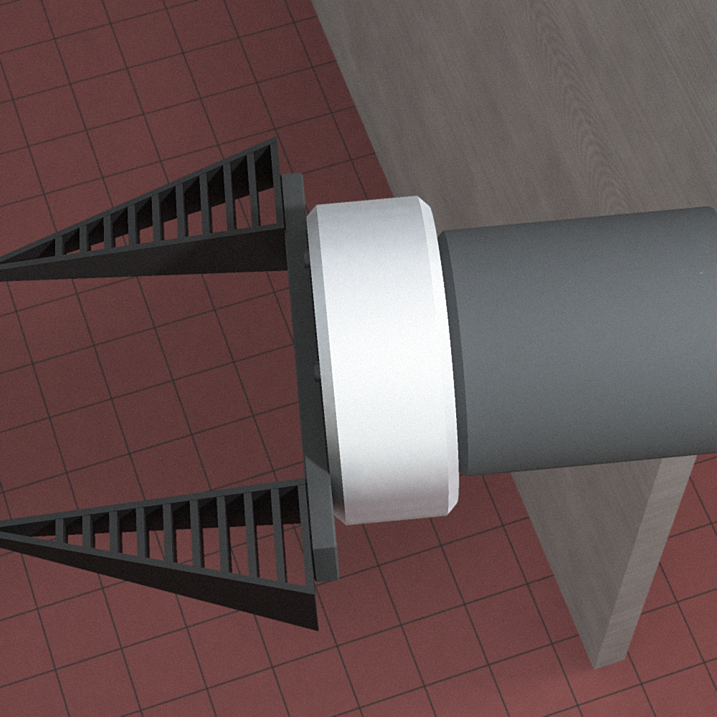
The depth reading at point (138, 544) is 0.483 meters.
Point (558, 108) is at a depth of 0.992 meters.
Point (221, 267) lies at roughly 0.542 meters from the camera.
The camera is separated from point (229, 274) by 1.388 meters.
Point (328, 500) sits 0.485 meters from the camera.
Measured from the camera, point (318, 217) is 0.499 meters away.
